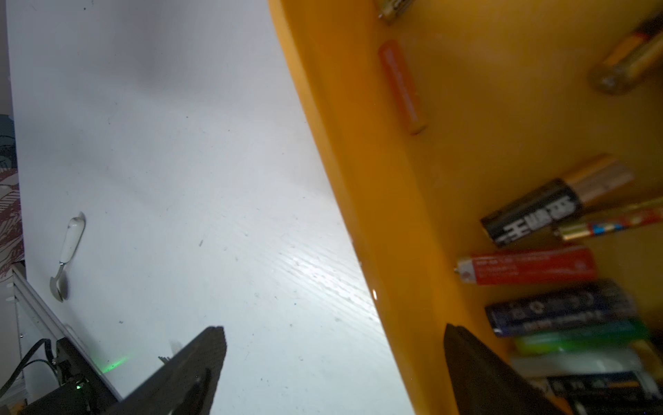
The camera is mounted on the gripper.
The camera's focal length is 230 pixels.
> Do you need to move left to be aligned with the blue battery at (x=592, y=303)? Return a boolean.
False
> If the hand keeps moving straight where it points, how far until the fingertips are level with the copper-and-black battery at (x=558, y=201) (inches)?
1.0 in.
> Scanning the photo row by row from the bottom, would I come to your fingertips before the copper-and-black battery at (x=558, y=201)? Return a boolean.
True.
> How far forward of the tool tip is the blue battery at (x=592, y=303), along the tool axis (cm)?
Around 0.8 cm forward.
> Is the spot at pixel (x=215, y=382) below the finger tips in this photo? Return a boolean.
True.
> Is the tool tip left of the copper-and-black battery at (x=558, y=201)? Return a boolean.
True
